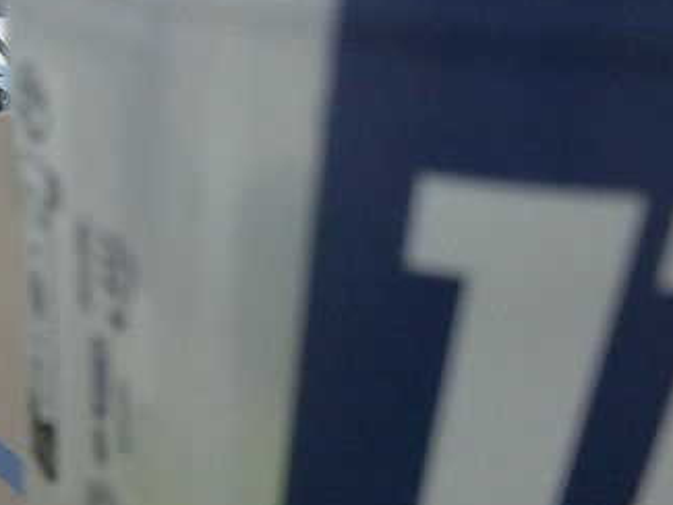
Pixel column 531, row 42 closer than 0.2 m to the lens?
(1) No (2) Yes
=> 2
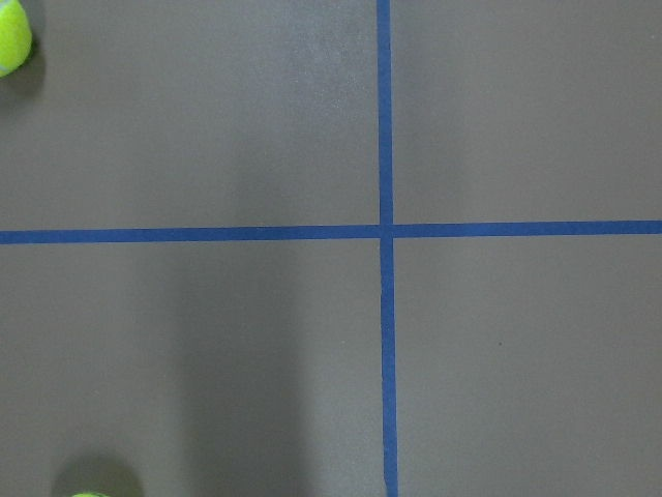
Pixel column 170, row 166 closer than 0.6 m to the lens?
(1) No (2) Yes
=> 2
